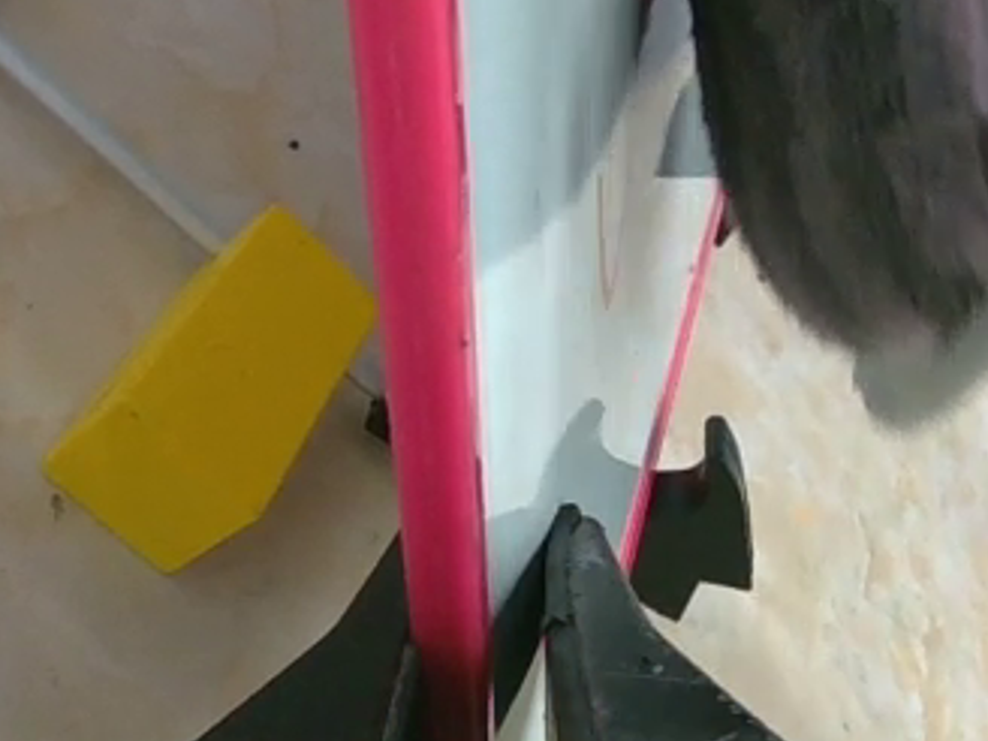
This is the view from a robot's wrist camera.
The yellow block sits 18 centimeters from the camera.
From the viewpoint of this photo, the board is 9 centimeters away.
